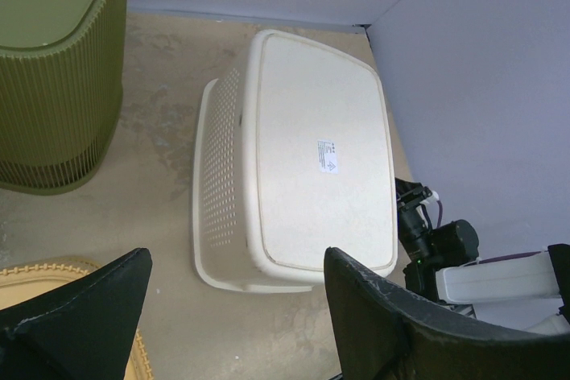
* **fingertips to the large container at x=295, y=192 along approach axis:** 209 millimeters.
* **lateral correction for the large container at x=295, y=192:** Right.
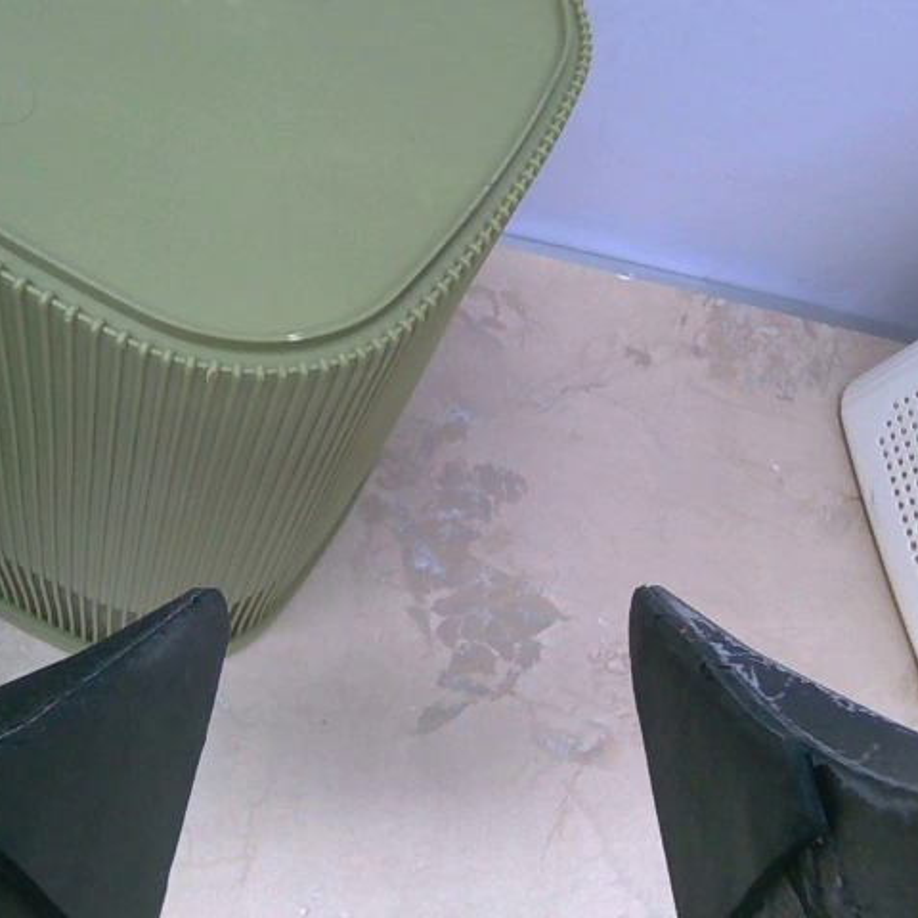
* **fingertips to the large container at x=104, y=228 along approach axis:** 67 millimeters.
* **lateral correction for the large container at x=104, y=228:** Left.
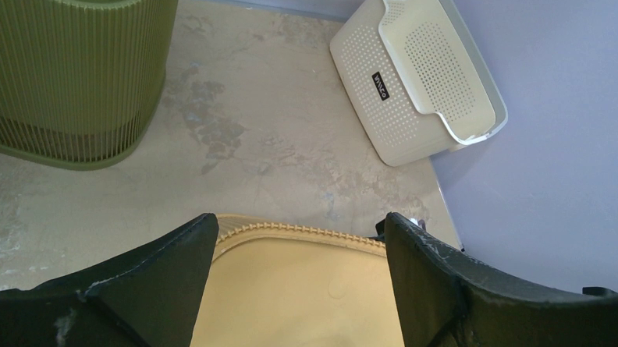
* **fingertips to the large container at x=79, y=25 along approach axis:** 148 millimeters.
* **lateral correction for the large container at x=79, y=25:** Left.
